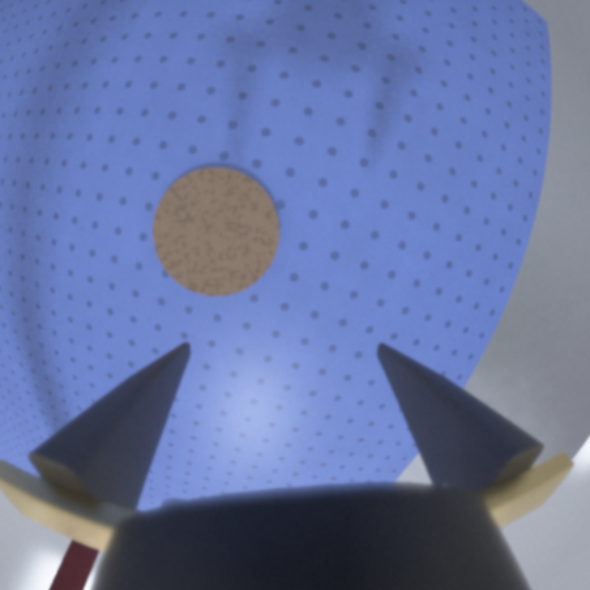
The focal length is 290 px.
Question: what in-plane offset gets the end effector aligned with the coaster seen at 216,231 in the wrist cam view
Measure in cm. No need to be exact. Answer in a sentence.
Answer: Jog 4cm left and 4cm up.

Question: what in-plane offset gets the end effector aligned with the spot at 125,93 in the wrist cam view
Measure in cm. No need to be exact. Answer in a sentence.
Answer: Jog 11cm left and 15cm up.

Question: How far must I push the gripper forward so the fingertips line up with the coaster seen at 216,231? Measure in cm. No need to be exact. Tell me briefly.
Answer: Something like 8cm.

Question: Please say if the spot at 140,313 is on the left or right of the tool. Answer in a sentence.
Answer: Pretty sure it's left.

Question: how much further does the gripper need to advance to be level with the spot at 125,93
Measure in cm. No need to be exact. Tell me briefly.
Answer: Something like 8cm.

